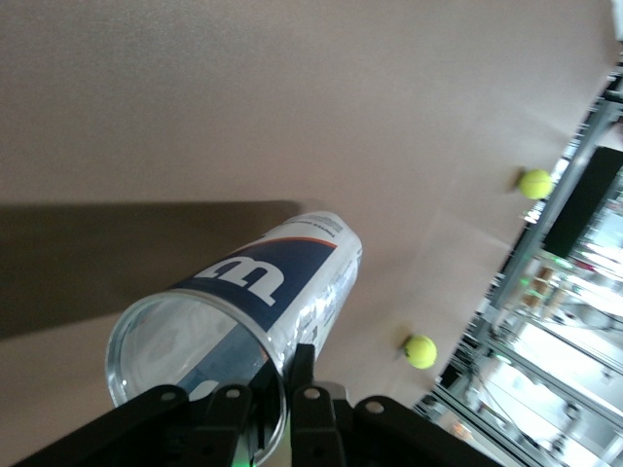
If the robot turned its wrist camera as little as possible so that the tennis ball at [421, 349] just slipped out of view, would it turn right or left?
Left
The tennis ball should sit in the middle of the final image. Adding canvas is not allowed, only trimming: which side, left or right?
Left
